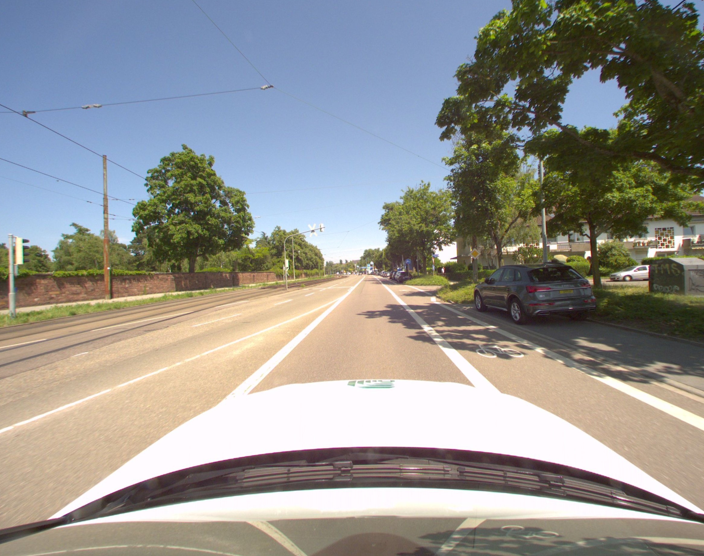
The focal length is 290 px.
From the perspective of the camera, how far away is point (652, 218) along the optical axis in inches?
633

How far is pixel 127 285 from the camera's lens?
2560cm

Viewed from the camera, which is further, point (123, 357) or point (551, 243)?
point (551, 243)

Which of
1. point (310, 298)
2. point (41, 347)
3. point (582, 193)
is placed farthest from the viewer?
point (310, 298)

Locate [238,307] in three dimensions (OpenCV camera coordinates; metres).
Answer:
(-5.68, 1.46, 15.20)

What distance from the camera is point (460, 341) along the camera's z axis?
622 centimetres

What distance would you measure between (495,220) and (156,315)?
17.8 m

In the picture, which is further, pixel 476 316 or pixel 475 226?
pixel 475 226

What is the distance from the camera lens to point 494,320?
8.78 m

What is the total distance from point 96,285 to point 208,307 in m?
13.7

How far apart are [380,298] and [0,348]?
45.6 ft

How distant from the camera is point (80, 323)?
12.0 metres

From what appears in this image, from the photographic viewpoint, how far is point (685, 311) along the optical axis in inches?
237

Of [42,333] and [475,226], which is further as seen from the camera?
[475,226]

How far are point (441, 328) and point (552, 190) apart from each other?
7981mm

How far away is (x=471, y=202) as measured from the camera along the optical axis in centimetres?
1658

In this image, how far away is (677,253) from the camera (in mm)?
32566

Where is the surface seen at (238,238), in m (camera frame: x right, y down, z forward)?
(-14.00, -4.93, 37.17)

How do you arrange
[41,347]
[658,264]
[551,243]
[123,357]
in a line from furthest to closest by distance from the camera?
[551,243]
[658,264]
[41,347]
[123,357]

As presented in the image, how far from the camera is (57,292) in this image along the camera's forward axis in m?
20.2

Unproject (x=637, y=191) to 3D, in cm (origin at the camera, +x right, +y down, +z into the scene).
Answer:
(1387, -411, 1324)

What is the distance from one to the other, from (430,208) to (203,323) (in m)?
27.8

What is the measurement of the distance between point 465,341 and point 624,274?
95.4 ft
